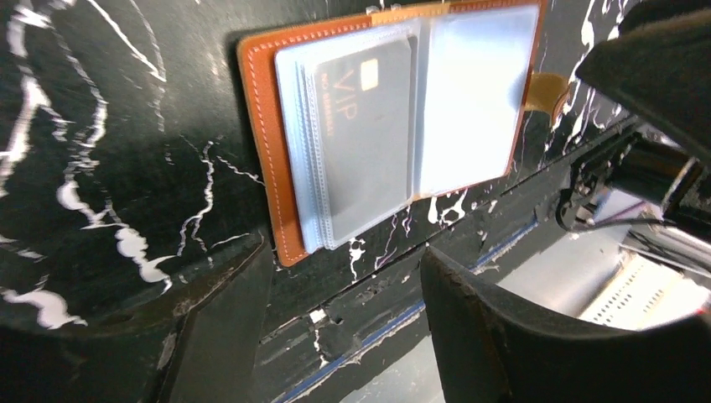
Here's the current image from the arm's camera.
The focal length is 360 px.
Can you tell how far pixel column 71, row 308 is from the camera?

About 131mm.

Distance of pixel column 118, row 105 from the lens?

110mm or so.

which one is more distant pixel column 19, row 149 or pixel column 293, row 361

I think pixel column 293, row 361.

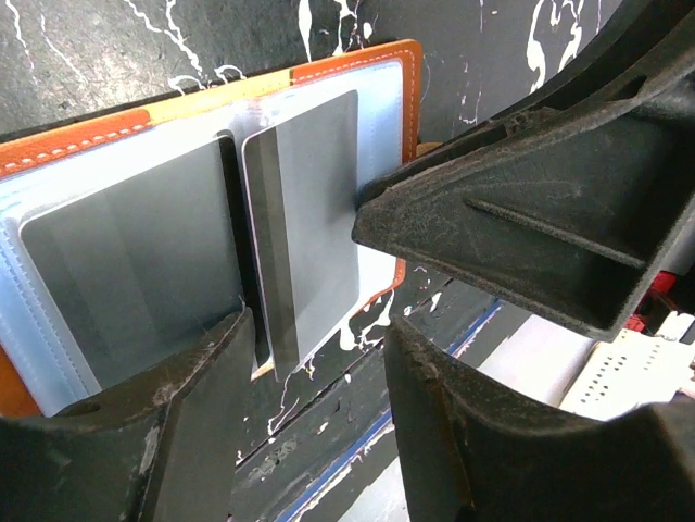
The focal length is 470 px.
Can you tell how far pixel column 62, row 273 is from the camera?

About 97mm.

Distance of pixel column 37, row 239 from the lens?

90mm or so.

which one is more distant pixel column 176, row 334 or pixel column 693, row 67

I think pixel column 176, row 334.

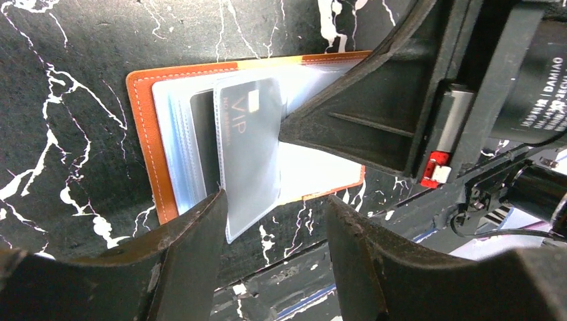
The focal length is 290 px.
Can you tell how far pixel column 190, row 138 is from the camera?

About 163mm.

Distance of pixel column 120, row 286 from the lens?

52mm or so.

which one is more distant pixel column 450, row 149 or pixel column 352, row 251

I think pixel column 450, row 149.

